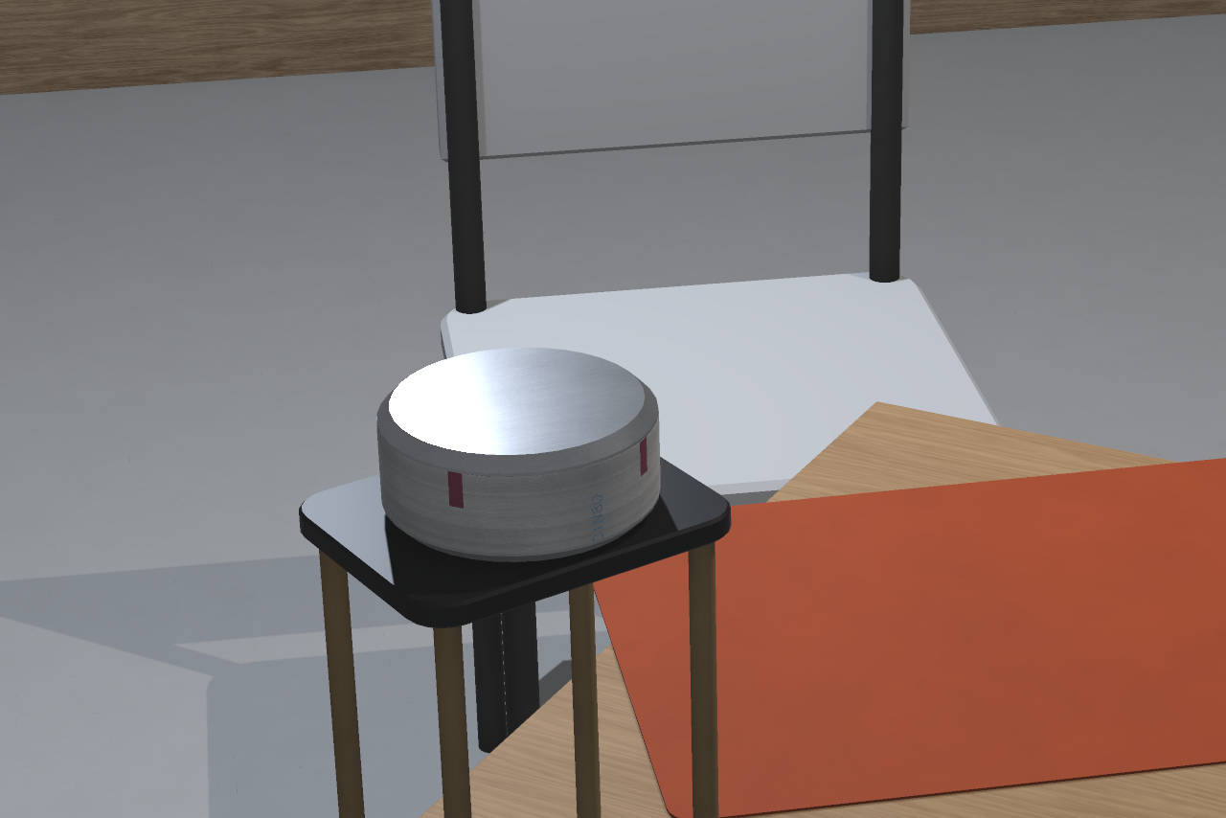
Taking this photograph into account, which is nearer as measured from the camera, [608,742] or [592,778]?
[592,778]

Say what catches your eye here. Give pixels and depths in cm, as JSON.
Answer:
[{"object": "can", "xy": [519, 454], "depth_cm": 87.6}]

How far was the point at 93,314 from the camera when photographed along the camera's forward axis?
392.3 centimetres

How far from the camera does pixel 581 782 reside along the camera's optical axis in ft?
3.363

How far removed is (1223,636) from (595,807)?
43.8 cm

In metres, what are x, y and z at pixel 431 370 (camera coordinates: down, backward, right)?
(-0.012, -0.931, -0.056)

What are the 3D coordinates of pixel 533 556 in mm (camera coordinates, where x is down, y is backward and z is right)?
(43, -887, -23)

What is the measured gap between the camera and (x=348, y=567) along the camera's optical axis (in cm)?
90.1

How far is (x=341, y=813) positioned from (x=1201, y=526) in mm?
617

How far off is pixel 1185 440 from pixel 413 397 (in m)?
2.687

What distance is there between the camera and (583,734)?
101.7 centimetres

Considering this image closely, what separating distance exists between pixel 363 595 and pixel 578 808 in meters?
2.195

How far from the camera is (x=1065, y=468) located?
1.524 m

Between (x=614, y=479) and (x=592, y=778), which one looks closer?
(x=614, y=479)

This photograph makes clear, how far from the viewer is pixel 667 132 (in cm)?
268.6

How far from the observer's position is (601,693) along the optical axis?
1.335 metres

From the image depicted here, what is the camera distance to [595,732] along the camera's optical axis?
1.018 metres

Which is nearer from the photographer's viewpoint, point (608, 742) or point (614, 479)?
point (614, 479)
